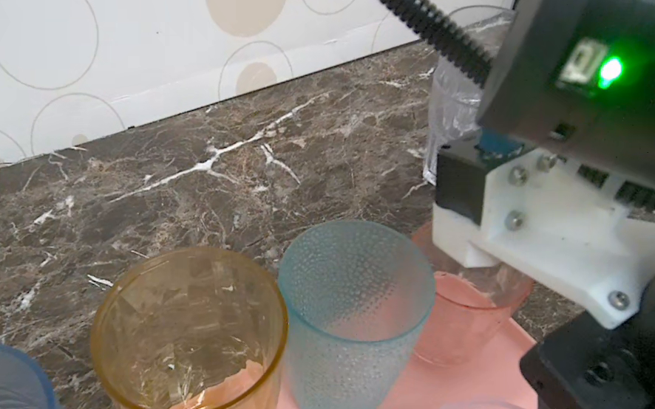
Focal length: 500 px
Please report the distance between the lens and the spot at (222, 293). about 23.6 centimeters
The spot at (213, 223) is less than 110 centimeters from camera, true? yes
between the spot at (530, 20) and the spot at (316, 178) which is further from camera the spot at (316, 178)
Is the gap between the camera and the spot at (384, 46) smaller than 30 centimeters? no
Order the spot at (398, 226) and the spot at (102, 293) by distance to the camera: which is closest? the spot at (102, 293)
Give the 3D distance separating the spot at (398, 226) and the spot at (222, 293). about 25.0 centimeters
